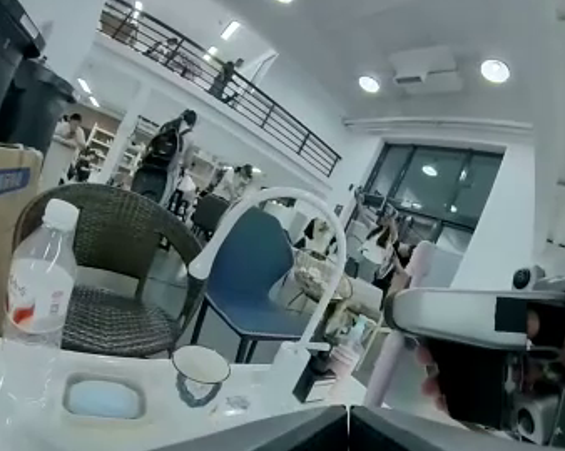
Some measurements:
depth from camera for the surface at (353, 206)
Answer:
approximately 649.4 cm
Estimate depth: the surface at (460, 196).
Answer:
approximately 446.6 cm
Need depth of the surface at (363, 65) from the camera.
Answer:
approximately 509.7 cm
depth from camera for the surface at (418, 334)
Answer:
approximately 11.7 cm
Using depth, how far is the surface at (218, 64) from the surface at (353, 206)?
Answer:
approximately 456.7 cm
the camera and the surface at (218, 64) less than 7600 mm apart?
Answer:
yes
